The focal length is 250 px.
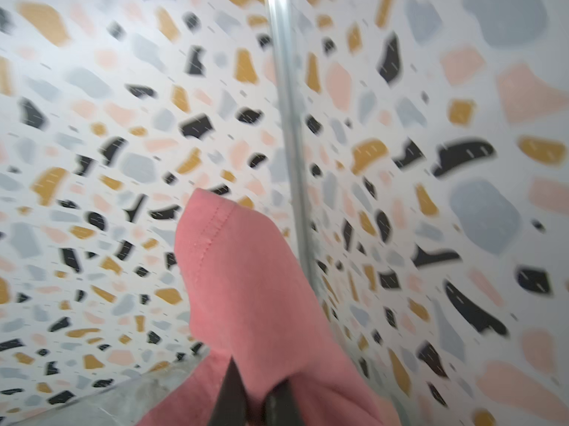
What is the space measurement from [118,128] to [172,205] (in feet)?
0.511

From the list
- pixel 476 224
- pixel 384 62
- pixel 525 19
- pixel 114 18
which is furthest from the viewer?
pixel 114 18

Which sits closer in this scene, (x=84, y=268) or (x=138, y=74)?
(x=138, y=74)

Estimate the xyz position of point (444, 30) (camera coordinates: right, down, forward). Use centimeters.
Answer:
(13.2, -14.3, 22.7)

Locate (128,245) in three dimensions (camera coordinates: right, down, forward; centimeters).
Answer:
(-31.8, 6.3, 47.5)

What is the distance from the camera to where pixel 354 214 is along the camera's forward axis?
16.27 inches

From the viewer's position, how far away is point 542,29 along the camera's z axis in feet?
0.584

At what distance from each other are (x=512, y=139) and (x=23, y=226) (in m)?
0.664

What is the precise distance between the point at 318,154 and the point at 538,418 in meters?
0.375

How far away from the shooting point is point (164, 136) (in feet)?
1.392

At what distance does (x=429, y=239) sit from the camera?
29.5 centimetres

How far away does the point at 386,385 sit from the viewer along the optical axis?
17.86 inches

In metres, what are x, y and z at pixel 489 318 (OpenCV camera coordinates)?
(0.186, 0.091, 0.256)

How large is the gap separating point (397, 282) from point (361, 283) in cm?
9.2

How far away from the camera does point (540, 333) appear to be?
0.728 feet

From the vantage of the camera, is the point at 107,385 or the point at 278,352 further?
the point at 107,385

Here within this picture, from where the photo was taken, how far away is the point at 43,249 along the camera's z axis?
0.422 meters

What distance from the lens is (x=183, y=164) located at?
453 millimetres

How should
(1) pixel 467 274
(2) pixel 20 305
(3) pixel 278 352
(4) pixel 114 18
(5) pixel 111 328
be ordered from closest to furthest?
(3) pixel 278 352 → (1) pixel 467 274 → (4) pixel 114 18 → (2) pixel 20 305 → (5) pixel 111 328

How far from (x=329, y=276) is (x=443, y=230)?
1.048 ft

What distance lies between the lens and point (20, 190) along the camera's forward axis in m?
0.375

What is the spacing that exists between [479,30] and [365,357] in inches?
19.22

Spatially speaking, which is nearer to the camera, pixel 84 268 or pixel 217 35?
pixel 217 35
